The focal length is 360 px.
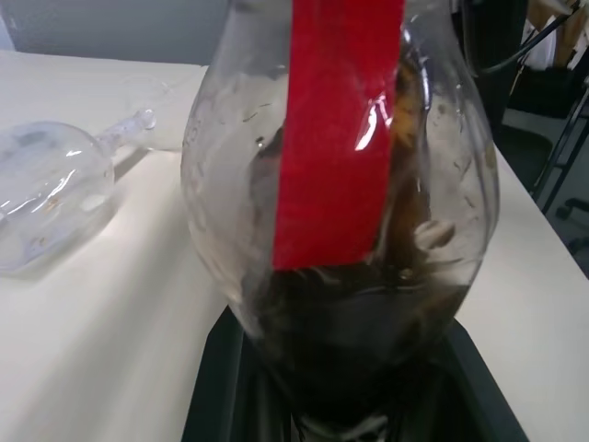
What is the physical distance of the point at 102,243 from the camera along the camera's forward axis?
0.675ft

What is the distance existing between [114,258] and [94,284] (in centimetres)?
2.0

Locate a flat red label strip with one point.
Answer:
[336,129]

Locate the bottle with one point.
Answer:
(340, 211)

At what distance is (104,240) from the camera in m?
0.21

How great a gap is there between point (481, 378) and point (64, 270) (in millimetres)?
197

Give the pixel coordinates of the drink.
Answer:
(358, 340)

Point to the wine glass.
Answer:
[47,198]

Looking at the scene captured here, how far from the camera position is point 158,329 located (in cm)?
16.1

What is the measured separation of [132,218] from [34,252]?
0.180 feet

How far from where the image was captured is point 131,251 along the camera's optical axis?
203 millimetres

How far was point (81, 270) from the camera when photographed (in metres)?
0.19

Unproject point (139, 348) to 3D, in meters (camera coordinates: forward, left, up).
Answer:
(0.152, 0.065, -0.052)

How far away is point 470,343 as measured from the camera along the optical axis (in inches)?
2.65

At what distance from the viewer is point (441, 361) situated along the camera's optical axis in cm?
6.6

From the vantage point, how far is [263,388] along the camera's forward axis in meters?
0.06

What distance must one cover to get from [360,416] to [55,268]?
185 mm

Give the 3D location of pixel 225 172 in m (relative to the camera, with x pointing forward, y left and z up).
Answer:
(0.069, 0.013, 0.010)
